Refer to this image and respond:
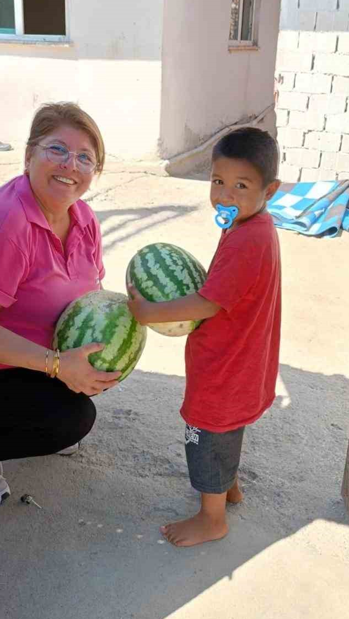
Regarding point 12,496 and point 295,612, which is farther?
point 12,496

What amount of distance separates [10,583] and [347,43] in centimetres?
651

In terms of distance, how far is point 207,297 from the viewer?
216cm

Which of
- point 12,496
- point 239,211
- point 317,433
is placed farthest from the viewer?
point 317,433

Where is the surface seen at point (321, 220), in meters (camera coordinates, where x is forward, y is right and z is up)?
(6.80, 1.50, 0.90)

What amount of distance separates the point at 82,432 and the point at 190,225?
4356mm

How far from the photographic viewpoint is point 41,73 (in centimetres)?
895

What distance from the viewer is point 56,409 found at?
2525 millimetres

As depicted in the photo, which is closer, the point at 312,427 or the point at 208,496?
the point at 208,496

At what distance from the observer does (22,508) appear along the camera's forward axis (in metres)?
2.67

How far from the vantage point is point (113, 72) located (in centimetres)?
840

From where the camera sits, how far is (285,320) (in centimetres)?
473

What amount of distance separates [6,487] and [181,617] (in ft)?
3.02

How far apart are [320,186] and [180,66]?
2.69 metres

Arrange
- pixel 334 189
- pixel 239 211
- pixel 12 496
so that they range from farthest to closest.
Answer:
1. pixel 334 189
2. pixel 12 496
3. pixel 239 211

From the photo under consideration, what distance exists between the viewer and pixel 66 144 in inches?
93.0

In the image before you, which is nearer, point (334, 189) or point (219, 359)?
point (219, 359)

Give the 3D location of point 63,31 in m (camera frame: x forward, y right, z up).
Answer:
(17.60, -2.95, 7.39)

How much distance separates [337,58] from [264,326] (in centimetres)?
574

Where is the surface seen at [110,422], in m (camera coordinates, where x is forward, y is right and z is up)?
(3.33, -0.32, -0.56)

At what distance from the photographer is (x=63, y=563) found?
2391 millimetres

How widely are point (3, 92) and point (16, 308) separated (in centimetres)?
773

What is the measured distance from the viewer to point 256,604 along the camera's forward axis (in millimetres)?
2247
